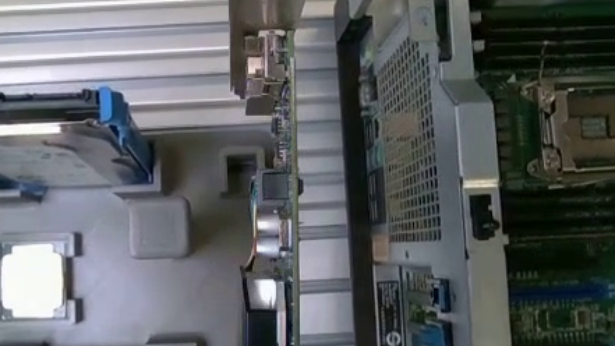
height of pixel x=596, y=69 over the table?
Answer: 0.000 m
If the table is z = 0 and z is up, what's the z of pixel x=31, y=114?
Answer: 0.150 m
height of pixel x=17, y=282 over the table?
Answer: 0.019 m
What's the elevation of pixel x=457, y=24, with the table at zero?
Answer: 0.141 m
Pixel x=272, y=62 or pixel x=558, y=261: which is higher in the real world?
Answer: Pixel x=272, y=62
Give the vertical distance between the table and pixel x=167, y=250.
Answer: 0.134 m
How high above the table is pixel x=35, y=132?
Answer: 0.147 m
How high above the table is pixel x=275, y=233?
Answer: 0.236 m
